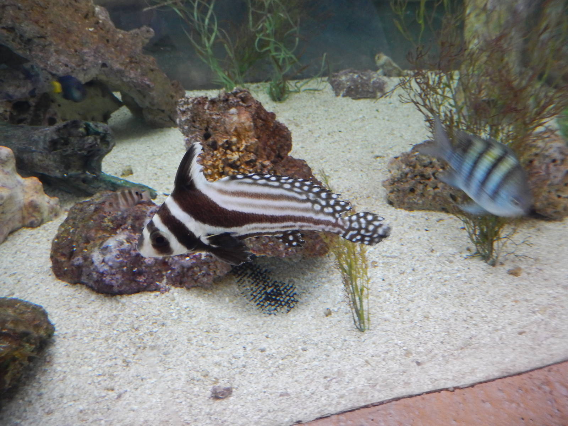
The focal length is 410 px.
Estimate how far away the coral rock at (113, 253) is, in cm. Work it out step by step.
Edges: (58, 228), (229, 271)
True size: about 24.1 cm
Apparent size = sqrt((229 - 58)^2 + (271 - 228)^2) = 176 px
Distance = focal length * true size / apparent size = 410 * 24.1 / 176 = 56.1 cm
